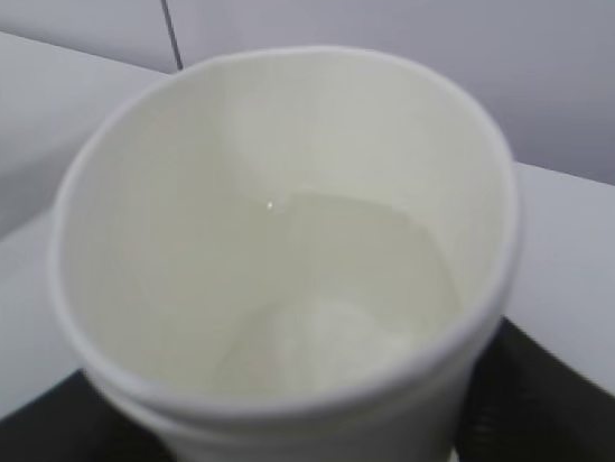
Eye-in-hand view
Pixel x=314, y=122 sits 118 mm from the camera.
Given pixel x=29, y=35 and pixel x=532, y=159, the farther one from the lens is pixel x=29, y=35.
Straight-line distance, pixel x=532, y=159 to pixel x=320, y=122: 232 mm.
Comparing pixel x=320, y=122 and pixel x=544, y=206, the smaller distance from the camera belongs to pixel x=320, y=122.
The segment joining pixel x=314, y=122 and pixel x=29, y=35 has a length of 545 mm.
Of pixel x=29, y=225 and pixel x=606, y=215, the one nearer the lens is pixel x=606, y=215.
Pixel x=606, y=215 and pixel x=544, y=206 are 25 mm apart.
